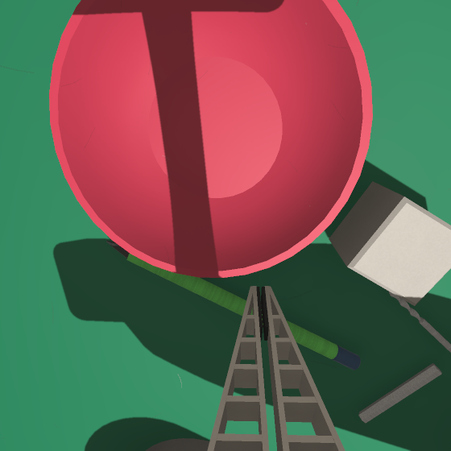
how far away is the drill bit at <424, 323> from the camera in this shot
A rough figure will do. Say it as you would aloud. One hundred forty-nine millimetres.
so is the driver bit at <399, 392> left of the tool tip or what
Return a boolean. False
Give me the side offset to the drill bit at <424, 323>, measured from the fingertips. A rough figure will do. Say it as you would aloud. Eighty-two millimetres to the right.
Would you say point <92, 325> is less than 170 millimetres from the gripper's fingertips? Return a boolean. True
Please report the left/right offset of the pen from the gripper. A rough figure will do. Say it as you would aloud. Nine millimetres to the left.
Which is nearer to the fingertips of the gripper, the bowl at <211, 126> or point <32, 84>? The bowl.
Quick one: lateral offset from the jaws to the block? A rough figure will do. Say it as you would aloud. Forty-five millimetres to the right.
